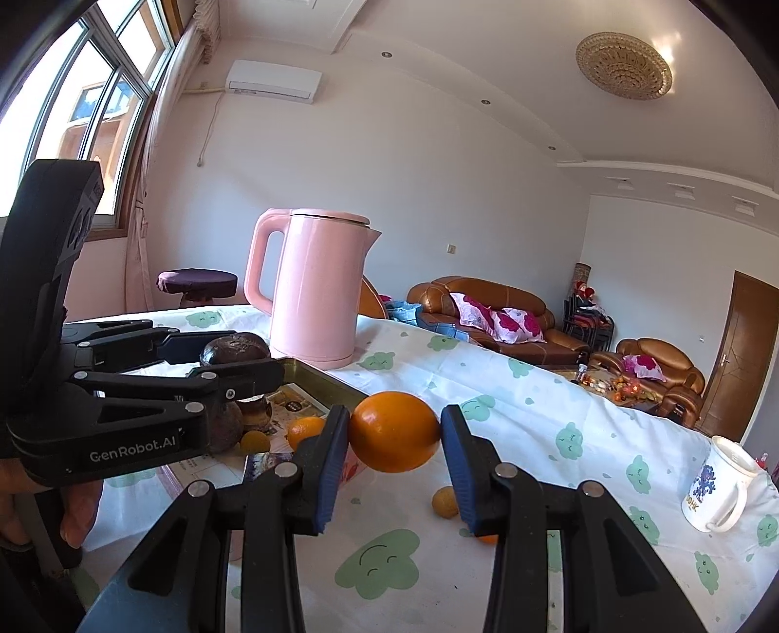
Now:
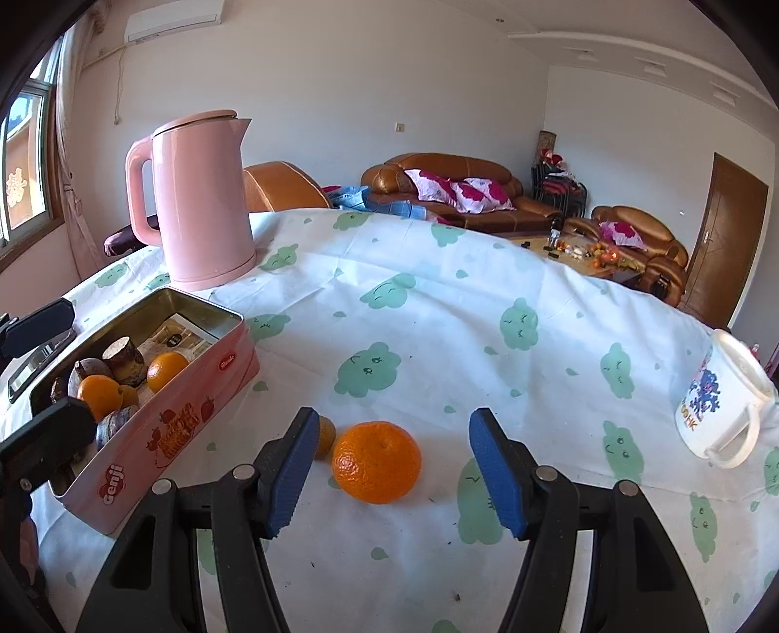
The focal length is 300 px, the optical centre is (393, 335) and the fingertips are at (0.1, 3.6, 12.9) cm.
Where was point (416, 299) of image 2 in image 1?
[496, 417]
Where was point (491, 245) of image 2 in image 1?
[553, 380]
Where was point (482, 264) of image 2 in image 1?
[545, 394]
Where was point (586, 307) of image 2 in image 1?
[618, 429]
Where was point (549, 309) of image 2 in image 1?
[591, 431]
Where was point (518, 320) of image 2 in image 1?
[568, 439]
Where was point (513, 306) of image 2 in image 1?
[566, 428]
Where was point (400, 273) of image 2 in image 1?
[483, 394]
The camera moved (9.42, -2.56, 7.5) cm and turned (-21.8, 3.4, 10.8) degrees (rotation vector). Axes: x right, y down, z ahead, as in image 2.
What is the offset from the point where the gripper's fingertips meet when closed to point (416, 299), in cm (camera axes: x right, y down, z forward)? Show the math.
Match in image 1: (496, 417)
Lens distortion: too large to triangulate
Estimated depth ≈ 31.3 cm
Right of the camera = (x - centre x) * depth / focal length = (416 - 393) * 31.3 / 300 = 2.4 cm
Down from the camera = (y - centre y) * depth / focal length = (299 - 335) * 31.3 / 300 = -3.8 cm
Offset = (right, down, depth) - fingertips = (2.4, -3.8, 31.3) - (0.1, 3.6, 12.9) = (2.3, -7.4, 18.4) cm
Between the fingers? no
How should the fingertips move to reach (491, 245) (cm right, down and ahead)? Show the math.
Match in image 1: (553, 380)
Lens distortion: too large to triangulate
Estimated depth ≈ 32.6 cm
Right of the camera ≈ 11.6 cm
Down from the camera ≈ -10.5 cm
Offset = (right, down, depth) - fingertips = (11.6, -10.5, 32.6) - (0.1, 3.6, 12.9) = (11.5, -14.1, 19.7) cm
Between the fingers? no
